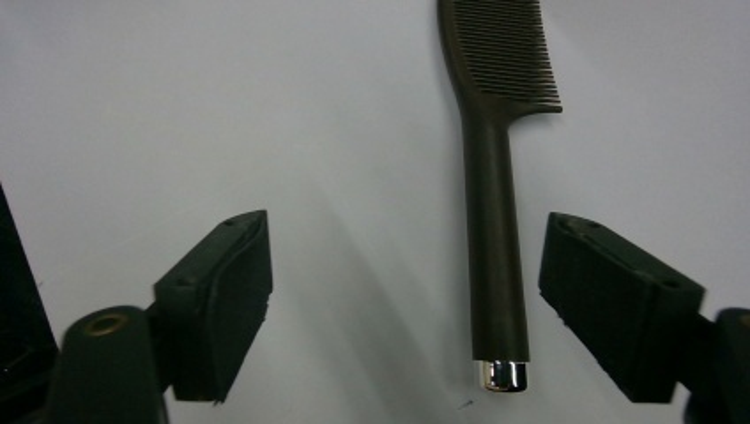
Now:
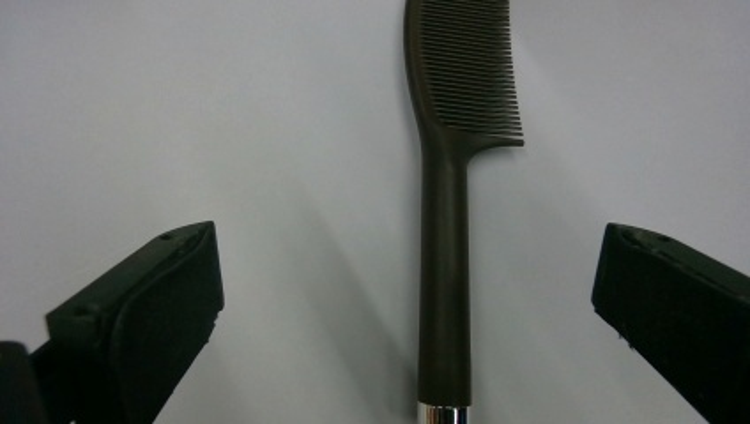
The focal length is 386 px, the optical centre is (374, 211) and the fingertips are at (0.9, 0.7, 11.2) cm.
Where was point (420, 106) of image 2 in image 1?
[457, 76]
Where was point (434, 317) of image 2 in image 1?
[485, 273]
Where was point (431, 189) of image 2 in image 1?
[474, 150]
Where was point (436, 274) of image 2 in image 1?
[484, 231]
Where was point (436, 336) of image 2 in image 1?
[488, 292]
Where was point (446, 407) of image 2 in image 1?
[504, 362]
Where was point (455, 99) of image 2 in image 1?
[491, 70]
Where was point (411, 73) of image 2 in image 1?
[447, 48]
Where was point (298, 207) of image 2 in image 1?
[340, 192]
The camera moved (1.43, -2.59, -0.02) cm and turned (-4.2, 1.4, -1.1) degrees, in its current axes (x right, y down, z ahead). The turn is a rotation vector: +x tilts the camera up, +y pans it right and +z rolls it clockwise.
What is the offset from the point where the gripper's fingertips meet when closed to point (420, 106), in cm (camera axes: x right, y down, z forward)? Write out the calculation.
In image 1: (457, 76)
Lens distortion: small
With the camera's turn undone = (457, 76) rotated by (4.2, -1.4, 1.1) degrees = (452, 46)
Parallax in y = 46 − 106 = -60 px
Pixels from centre = 46 − 211 = -165 px
Depth = (focal length × move down − pixels from centre × move ahead) / parallax = (386 × (-2.59) − (-165) × (-0.02)) / (-60) = (-999.74 − 3.3) / (-60) = -1003.04 / (-60) = 16.7 cm
Right of the camera = (x − centre x) × depth / focal length = (420 − 374) × 16.7 / 386 = 2.0 cm
Down from the camera = (y − centre y) × depth / focal length = (106 − 211) × 16.7 / 386 = -4.5 cm
Offset = (right, down, depth) − fingertips = (2.0, -4.5, 16.7) − (0.9, 0.7, 11.2) = (1.1, -5.2, 5.5) cm
Between the fingers? no
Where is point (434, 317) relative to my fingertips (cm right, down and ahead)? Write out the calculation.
In image 1: (485, 273)
Lens distortion: small
With the camera's turn undone = (485, 273) rotated by (4.2, -1.4, 1.1) degrees = (473, 246)
Parallax in y = 246 − 317 = -71 px
Pixels from centre = 246 − 211 = 35 px
Depth = (focal length × move down − pixels from centre × move ahead) / parallax = (386 × (-2.59) − 35 × (-0.02)) / (-71) = (-999.74 − (-0.7)) / (-71) = -999.04 / (-71) = 14.1 cm
Right of the camera = (x − centre x) × depth / focal length = (434 − 374) × 14.1 / 386 = 2.2 cm
Down from the camera = (y − centre y) × depth / focal length = (317 − 211) × 14.1 / 386 = 3.9 cm
Offset = (right, down, depth) − fingertips = (2.2, 3.9, 14.1) − (0.9, 0.7, 11.2) = (1.3, 3.2, 2.9) cm
Between the fingers? no
